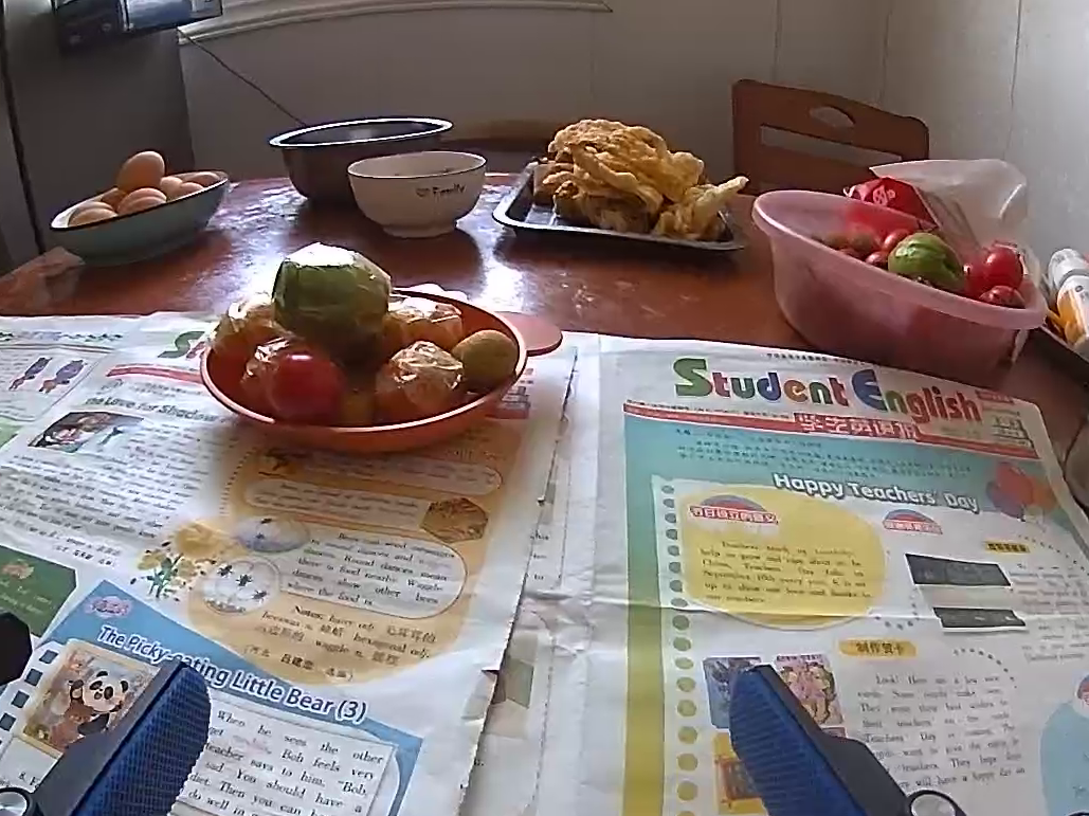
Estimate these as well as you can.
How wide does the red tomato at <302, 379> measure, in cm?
Just about 3 centimetres.
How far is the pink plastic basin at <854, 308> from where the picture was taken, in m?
Maybe 0.30 metres.
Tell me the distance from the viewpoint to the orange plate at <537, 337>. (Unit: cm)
It's 29 centimetres away.
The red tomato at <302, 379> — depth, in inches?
That's 9 inches.
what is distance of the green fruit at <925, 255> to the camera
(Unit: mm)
It's roughly 272 millimetres from the lens.
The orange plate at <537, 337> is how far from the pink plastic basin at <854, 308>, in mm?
~180 millimetres
